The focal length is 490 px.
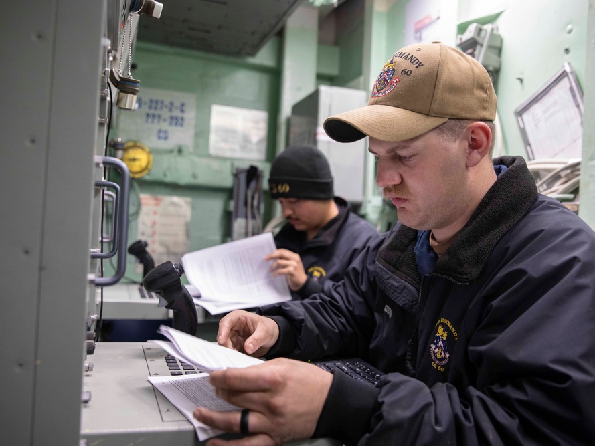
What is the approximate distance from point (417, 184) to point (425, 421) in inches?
19.1

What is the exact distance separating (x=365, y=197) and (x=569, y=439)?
2.31m

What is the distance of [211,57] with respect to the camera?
319cm

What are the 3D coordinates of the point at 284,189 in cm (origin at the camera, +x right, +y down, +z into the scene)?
(-6, -15, 216)

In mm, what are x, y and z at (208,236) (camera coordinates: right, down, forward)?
(-582, 88, 3208)

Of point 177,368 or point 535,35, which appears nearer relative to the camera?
point 177,368

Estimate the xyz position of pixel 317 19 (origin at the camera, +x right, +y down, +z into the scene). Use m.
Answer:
(0.14, -1.38, 3.31)

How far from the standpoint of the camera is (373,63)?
2989mm

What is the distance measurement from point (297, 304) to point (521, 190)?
61 cm

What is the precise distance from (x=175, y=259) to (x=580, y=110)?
237cm

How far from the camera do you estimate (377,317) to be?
1.23 m

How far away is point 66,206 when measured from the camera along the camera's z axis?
60cm

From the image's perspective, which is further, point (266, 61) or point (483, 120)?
point (266, 61)

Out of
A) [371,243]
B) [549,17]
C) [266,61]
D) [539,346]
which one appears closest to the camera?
[539,346]

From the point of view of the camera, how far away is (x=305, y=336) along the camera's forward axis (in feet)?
3.93

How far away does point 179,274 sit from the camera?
1.20 m

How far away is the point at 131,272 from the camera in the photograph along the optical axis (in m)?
3.06

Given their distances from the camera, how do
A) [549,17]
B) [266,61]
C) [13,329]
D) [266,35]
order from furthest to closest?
1. [266,61]
2. [266,35]
3. [549,17]
4. [13,329]

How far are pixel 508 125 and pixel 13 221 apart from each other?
1995 mm

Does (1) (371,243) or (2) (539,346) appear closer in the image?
(2) (539,346)

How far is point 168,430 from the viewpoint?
678 mm

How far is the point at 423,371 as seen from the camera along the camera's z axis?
99cm

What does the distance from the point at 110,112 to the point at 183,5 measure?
1414mm
